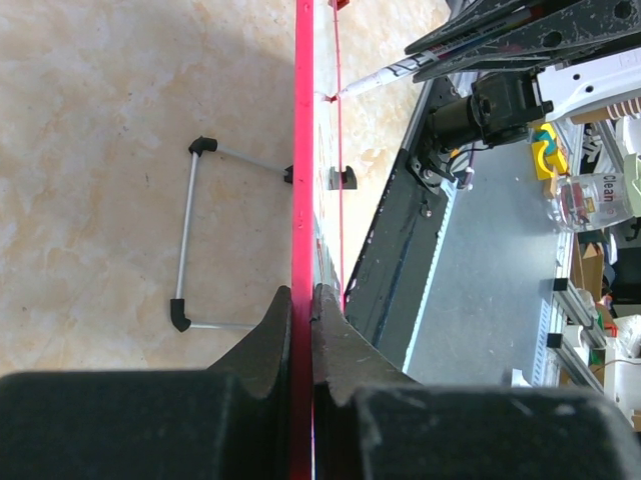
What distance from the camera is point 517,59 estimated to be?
24.3 centimetres

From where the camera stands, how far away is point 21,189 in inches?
10.32

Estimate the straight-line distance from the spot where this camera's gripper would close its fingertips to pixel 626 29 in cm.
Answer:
18.6

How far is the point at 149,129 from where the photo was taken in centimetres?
32.7

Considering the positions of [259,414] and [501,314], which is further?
[501,314]

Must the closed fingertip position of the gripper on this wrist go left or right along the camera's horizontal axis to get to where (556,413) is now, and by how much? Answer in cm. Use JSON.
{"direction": "right", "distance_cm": 2.3}

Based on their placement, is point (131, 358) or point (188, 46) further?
point (188, 46)

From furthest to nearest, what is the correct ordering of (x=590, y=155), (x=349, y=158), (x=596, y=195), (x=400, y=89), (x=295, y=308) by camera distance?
(x=590, y=155)
(x=596, y=195)
(x=400, y=89)
(x=349, y=158)
(x=295, y=308)

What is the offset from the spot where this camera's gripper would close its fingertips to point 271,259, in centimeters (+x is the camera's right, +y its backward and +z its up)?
(-3.9, -24.7, 0.1)

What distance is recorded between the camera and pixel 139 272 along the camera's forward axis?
30.8 centimetres

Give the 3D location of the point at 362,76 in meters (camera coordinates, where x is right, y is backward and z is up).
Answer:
(0.050, -0.528, 0.199)

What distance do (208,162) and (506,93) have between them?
1.192 feet

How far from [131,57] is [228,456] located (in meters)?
0.357

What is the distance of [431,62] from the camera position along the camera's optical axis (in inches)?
10.21

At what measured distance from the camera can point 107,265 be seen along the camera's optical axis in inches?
11.56

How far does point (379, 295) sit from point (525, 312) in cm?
41.1

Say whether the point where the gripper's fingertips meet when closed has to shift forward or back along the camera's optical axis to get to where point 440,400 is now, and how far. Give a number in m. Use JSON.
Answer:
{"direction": "back", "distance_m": 0.116}

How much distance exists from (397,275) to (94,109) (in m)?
0.366

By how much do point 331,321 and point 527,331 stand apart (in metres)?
0.767

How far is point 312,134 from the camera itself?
0.141m

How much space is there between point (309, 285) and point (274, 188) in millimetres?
290

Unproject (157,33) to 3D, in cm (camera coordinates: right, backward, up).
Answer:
(-13.1, -34.0, 16.6)

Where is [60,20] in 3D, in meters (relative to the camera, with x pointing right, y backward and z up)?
(-0.180, -0.290, 0.152)

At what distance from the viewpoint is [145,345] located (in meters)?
0.305

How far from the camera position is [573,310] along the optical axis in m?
0.900

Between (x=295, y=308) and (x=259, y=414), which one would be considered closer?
(x=259, y=414)

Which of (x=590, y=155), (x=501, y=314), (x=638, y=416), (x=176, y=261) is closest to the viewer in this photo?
(x=176, y=261)
